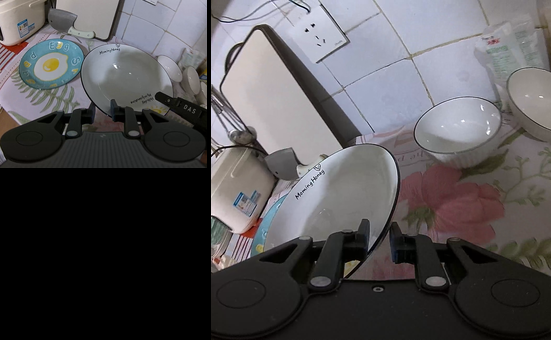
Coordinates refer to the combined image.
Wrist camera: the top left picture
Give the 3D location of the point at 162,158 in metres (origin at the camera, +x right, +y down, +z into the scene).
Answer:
(0.031, 0.039, 0.037)

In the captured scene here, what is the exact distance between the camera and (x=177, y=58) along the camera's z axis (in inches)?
15.27

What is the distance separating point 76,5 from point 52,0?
0.453 feet

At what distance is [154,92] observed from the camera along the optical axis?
0.21m

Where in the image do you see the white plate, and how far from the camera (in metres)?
(126, 76), 0.229 metres

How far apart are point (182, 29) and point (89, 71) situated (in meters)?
0.39

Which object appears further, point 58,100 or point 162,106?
point 58,100

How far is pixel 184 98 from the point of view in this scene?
1.069 ft

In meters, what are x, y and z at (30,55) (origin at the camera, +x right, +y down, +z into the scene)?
(-0.237, -0.090, 0.272)

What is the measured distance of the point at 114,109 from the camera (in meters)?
0.11

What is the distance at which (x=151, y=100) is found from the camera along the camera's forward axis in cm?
19.7

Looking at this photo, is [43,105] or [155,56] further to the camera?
[155,56]

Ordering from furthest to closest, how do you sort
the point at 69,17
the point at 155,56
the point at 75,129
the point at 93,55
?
the point at 155,56, the point at 69,17, the point at 93,55, the point at 75,129

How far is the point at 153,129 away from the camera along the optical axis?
2.45 inches

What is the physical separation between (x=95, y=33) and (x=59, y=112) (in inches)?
14.40

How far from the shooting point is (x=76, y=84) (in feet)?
0.90

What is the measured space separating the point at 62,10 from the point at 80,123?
1.490 feet

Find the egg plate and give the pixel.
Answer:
(52,65)

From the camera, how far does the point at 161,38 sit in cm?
35.5
